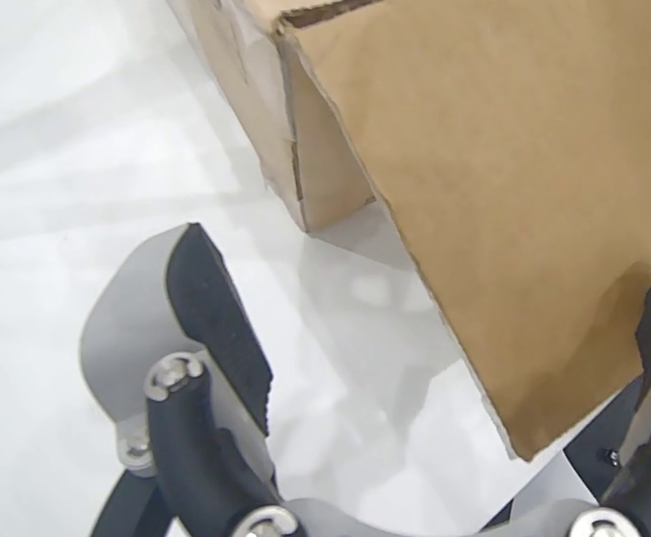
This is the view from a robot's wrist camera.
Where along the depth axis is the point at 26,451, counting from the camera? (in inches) I'd say 9.6 in.
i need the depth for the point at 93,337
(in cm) The depth is 9.9 cm.
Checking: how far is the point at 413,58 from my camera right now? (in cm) I'd say 10.8 cm.
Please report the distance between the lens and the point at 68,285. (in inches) I'd say 10.2 in.
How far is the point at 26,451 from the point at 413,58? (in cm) Around 24.6 cm.
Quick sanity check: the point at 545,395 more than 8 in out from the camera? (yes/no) no
